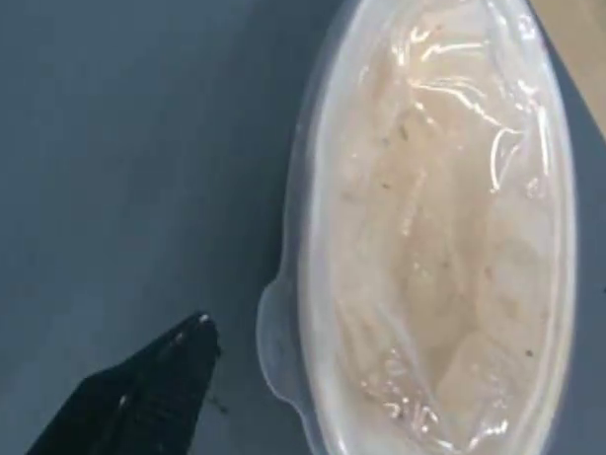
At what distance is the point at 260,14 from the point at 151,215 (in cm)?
8.9

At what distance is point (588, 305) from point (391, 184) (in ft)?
0.767

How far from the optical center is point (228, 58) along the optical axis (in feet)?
0.705

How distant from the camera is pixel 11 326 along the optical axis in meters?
0.158

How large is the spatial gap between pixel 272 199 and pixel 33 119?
89 millimetres

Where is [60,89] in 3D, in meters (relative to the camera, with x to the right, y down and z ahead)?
(-0.081, -0.035, 0.178)

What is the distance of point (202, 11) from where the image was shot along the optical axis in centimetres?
21.2

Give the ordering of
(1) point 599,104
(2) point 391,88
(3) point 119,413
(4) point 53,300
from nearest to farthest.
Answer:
(3) point 119,413
(4) point 53,300
(2) point 391,88
(1) point 599,104

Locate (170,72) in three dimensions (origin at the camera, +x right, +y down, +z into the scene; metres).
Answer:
(-0.051, -0.045, 0.200)

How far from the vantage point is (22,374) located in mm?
157

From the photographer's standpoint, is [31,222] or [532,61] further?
[532,61]

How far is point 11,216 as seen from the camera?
163 mm

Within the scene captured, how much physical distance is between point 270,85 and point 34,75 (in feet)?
0.298

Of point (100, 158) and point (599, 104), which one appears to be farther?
point (599, 104)

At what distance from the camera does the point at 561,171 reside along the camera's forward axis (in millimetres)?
241

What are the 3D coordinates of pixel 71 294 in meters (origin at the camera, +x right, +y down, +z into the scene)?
(-0.075, 0.017, 0.168)

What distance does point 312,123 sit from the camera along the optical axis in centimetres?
15.7

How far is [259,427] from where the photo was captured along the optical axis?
0.193 meters

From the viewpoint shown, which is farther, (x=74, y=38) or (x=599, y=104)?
(x=599, y=104)

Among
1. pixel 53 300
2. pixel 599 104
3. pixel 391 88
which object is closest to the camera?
pixel 53 300

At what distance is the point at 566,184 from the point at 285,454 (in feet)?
0.581

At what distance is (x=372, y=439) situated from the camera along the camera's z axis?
0.497 feet

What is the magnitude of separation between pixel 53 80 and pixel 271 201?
3.35 inches
